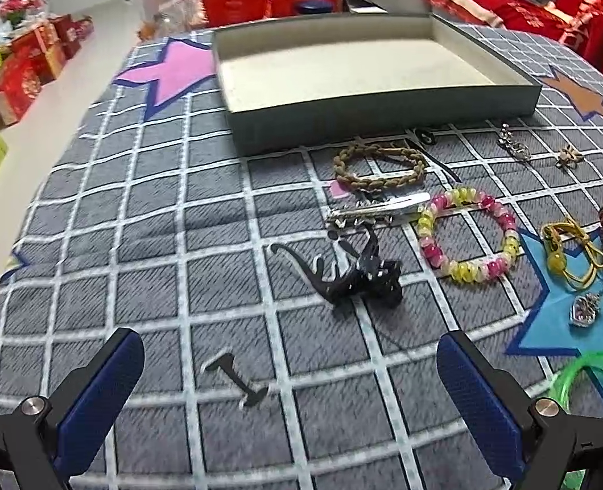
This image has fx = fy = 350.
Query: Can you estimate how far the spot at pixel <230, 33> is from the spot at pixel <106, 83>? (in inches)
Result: The distance is about 70 inches.
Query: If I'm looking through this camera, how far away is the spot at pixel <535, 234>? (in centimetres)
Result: Maybe 19 centimetres.
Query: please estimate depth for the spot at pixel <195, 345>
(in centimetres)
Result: 16 centimetres.
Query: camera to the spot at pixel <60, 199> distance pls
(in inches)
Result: About 9 inches.
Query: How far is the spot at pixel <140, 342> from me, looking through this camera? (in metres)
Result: Looks like 0.10 metres.
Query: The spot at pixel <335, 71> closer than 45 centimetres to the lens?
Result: Yes.
